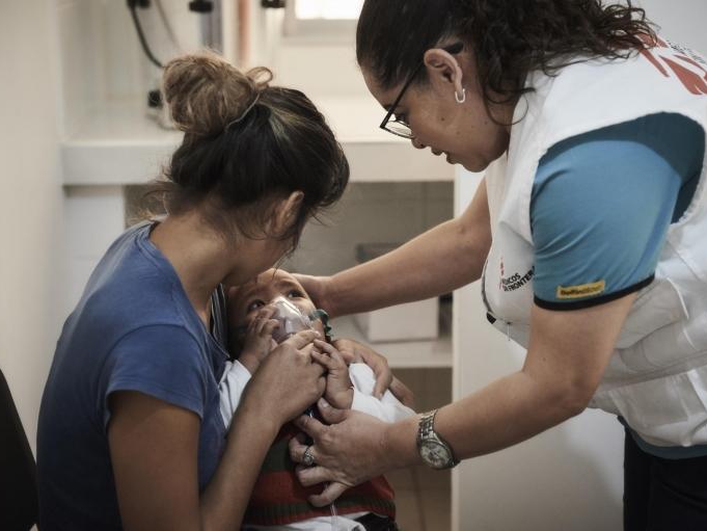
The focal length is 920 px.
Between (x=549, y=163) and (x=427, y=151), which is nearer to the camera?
(x=549, y=163)

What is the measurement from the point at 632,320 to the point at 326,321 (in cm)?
61

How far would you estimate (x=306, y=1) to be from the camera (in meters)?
2.96

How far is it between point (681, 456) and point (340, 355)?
0.56 meters

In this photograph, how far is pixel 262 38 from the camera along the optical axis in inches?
108

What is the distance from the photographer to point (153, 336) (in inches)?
47.4

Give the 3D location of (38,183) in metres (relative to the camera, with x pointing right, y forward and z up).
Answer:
(-0.73, 2.15, 0.19)

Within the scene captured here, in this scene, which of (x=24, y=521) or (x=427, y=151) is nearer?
(x=24, y=521)

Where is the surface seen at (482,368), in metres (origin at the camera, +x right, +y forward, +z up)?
(0.31, 2.22, -0.25)

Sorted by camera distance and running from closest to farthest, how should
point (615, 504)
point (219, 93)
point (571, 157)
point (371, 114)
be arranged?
point (571, 157)
point (219, 93)
point (615, 504)
point (371, 114)

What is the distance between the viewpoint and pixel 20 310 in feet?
6.79

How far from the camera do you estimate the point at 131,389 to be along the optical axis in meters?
1.16

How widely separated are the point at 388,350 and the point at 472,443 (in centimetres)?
116

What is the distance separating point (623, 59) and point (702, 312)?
361 mm

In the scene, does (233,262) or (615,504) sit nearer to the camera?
(233,262)

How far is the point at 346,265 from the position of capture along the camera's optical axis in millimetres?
2866

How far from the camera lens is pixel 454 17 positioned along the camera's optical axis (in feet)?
3.96

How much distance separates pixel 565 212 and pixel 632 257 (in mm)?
100

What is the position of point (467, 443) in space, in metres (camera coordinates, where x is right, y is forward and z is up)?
(0.17, 1.34, -0.26)

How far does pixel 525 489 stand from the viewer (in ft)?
7.57

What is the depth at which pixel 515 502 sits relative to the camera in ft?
7.59

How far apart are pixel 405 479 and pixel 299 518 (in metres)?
1.75

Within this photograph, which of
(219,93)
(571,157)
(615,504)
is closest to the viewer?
(571,157)
